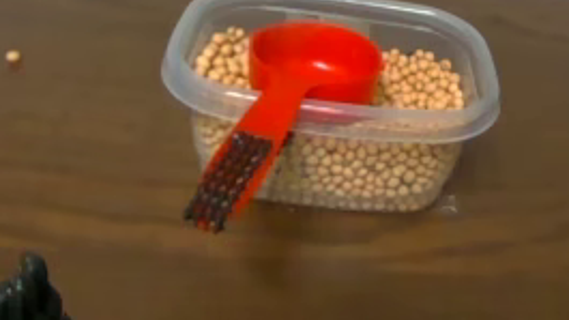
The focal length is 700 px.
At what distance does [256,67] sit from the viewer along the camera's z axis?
31.8cm

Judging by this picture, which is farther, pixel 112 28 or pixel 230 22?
pixel 112 28

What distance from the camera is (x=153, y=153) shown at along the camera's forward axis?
38.1 cm

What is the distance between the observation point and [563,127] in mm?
423

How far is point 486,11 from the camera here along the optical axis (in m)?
0.556

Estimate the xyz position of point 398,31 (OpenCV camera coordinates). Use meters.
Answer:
(0.065, -0.073, 0.385)

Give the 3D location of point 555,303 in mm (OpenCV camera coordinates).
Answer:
(123, 66, 310)

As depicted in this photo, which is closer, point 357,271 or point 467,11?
point 357,271

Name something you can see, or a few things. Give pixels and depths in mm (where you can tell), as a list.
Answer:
- clear plastic tub (329, 112)
- red scoop (286, 91): 295 mm

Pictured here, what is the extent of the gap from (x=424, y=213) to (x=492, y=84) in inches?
2.95

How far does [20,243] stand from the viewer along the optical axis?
32.8cm

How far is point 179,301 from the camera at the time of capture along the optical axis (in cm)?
30.6

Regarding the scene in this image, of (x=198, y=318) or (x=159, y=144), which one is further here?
(x=159, y=144)

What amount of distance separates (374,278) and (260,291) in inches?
1.99

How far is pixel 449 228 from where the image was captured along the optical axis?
0.346 meters

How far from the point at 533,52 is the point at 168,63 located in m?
0.304

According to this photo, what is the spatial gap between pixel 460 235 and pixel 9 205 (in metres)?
0.212

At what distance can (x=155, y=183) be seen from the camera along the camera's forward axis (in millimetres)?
363
